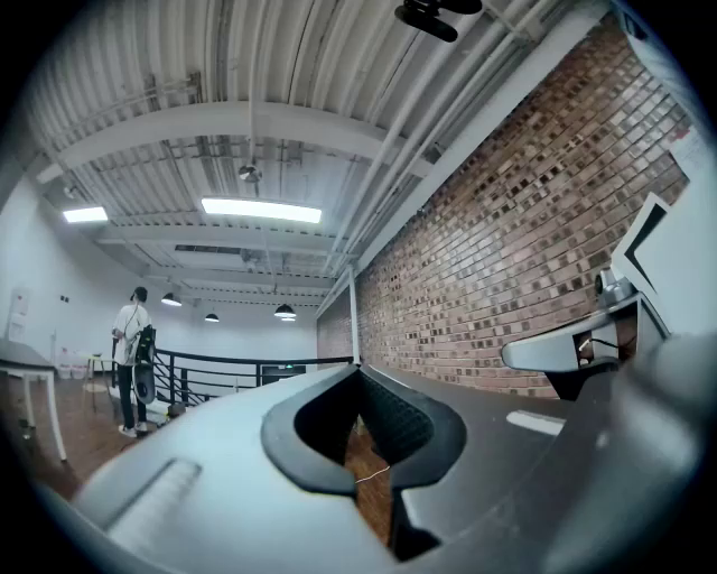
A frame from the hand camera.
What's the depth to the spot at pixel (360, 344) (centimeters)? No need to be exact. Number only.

275

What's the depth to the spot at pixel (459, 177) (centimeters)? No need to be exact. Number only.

108

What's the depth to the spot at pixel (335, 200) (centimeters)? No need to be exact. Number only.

215

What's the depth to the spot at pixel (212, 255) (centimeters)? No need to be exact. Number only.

242

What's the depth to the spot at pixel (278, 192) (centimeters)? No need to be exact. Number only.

188

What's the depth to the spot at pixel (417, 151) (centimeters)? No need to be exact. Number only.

118

